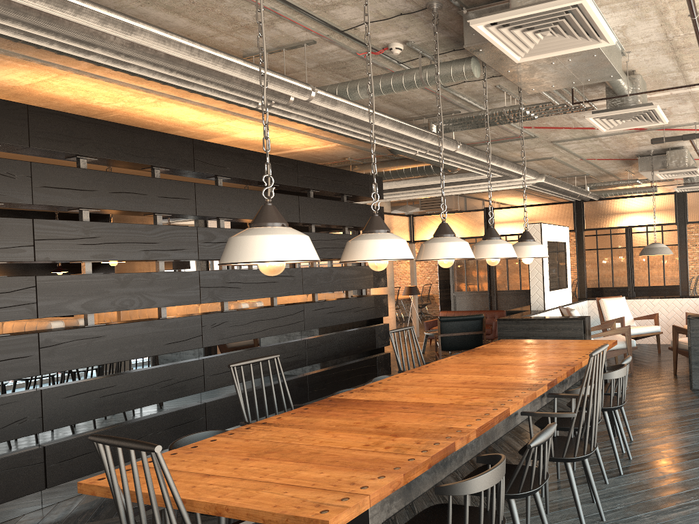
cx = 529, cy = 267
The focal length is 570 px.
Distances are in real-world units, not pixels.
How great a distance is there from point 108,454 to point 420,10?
281cm

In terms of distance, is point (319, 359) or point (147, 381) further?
point (319, 359)

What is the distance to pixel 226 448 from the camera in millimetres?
2390

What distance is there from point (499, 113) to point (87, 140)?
10.4 feet

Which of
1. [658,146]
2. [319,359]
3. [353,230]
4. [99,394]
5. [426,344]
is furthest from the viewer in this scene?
[426,344]

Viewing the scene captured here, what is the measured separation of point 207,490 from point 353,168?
646cm

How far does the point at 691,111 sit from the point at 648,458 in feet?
12.5

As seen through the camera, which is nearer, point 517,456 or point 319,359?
point 517,456

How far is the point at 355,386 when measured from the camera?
6921 mm

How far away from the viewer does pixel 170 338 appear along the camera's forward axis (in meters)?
4.70

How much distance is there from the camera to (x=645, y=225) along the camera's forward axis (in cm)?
1075

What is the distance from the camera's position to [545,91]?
14.6ft

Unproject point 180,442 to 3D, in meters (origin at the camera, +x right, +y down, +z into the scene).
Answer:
(-1.70, 0.85, 2.77)

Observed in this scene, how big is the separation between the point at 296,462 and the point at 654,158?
7509mm

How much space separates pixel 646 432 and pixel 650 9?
11.0 feet

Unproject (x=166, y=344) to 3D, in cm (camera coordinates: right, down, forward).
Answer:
(-299, 63, 468)

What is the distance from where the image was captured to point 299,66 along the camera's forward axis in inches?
171

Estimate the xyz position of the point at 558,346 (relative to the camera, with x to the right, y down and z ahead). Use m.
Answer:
(0.25, 0.68, 4.85)

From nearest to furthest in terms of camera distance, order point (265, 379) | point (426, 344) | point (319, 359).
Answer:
1. point (265, 379)
2. point (319, 359)
3. point (426, 344)

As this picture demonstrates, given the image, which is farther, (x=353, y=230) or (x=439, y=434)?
(x=353, y=230)

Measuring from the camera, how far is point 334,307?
6.55 metres

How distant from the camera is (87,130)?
4175mm

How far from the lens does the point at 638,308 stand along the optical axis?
1011cm
